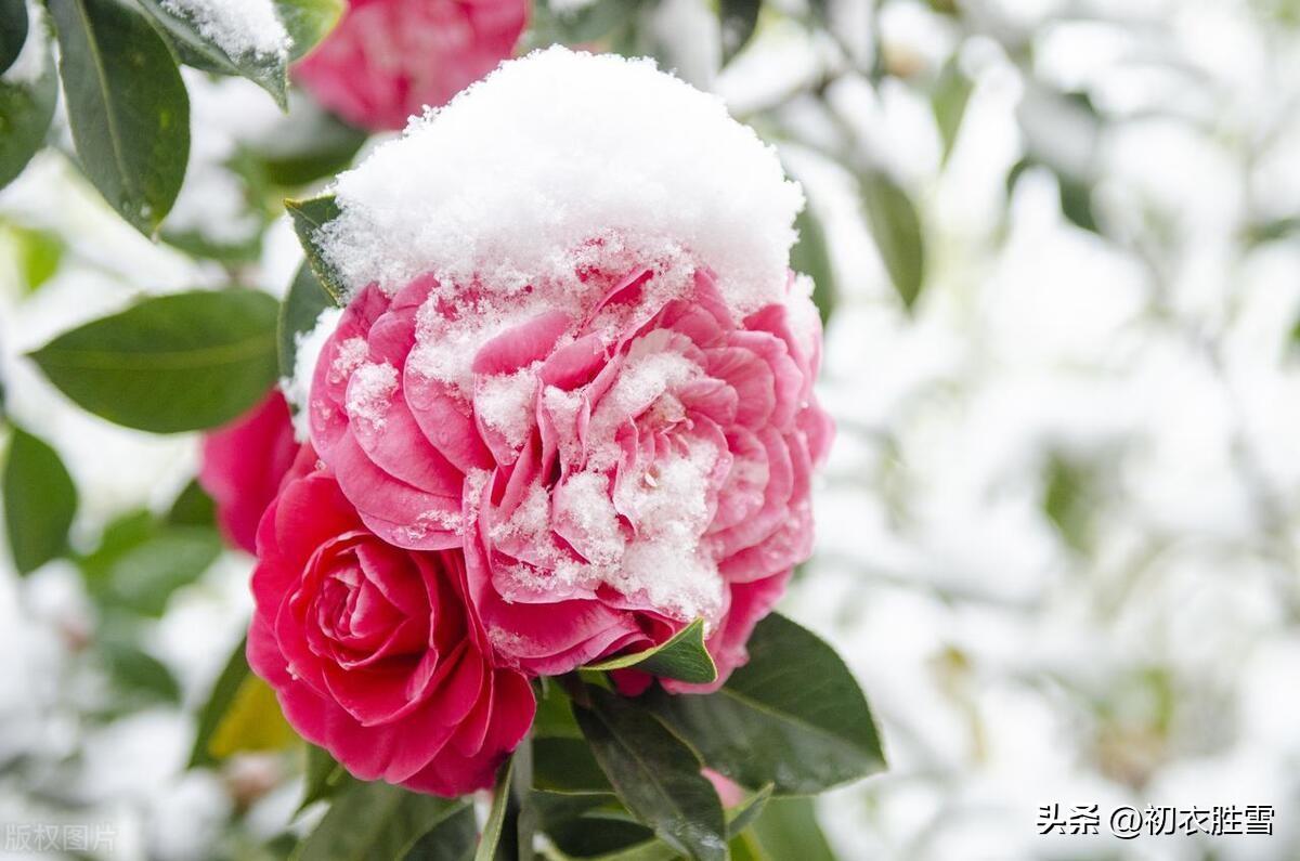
Farther one, the green leaf seen at 169,362 or point 789,653?
a. point 789,653
b. the green leaf seen at 169,362
b. the green leaf seen at 169,362

I want to know how far the blurred pink flower seen at 247,467 is from the camera.
a. 0.810 metres
b. 0.481 metres
c. 0.286 metres
d. 0.170 metres
c. 0.286 metres

Depth estimate for point 540,597, please.
a. 0.515 metres
b. 0.325 metres
c. 0.129 metres
d. 0.205 metres
d. 0.205 metres

What depth would a depth sensor at the camera report for point 668,36?
a. 0.318 metres
b. 0.162 metres
a. 0.318 metres

Estimate the distance from the camera to point 349,77.
a. 0.316 metres
b. 0.526 metres
c. 1.461 metres
d. 0.877 metres
a. 0.316 metres

What's the straight distance from point 668,36 over to the blurred pink flower seen at 247,467?
a. 0.114 metres
b. 0.051 metres
c. 0.076 metres
a. 0.114 metres

